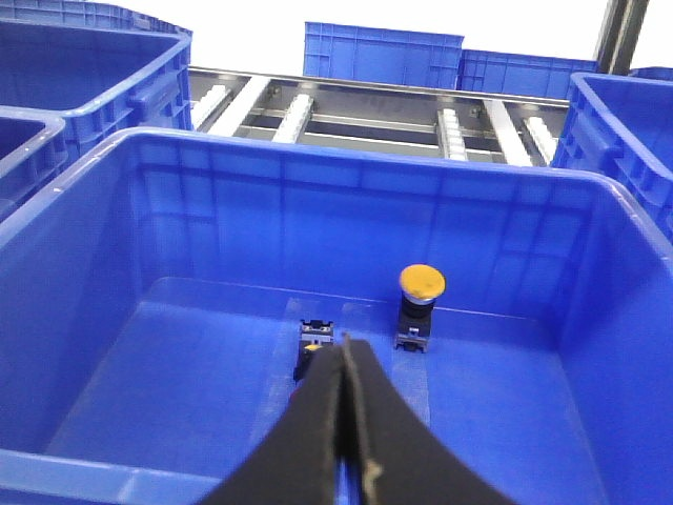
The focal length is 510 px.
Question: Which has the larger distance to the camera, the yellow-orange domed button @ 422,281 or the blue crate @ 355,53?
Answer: The blue crate.

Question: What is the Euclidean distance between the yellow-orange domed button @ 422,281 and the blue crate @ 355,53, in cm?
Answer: 86.6 centimetres.

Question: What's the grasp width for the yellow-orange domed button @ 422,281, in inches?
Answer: 1.5 inches.

